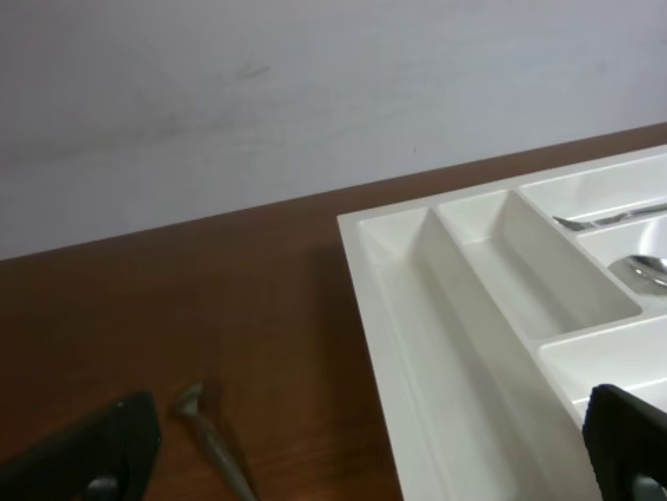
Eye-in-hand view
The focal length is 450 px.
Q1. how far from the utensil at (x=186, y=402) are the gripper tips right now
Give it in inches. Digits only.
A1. 10.7

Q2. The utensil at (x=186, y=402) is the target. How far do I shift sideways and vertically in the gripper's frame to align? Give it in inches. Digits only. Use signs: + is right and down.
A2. -5.3, 6.5

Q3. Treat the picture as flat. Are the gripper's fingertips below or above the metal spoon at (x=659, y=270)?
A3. below

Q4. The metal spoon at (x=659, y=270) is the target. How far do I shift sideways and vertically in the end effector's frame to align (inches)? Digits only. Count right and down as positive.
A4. 9.1, 4.0

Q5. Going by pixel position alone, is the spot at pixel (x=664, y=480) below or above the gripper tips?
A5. below

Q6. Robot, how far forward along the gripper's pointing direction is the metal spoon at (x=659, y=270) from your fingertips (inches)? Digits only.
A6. 9.8

